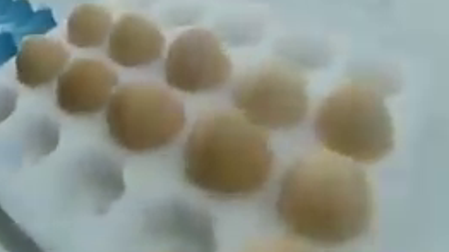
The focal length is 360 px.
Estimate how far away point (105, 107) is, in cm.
19.4
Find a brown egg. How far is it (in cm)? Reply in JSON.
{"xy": [228, 158], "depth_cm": 16.4}
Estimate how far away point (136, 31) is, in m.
0.232
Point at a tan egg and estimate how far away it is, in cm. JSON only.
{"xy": [144, 115], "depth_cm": 18.2}
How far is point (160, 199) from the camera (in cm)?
15.8
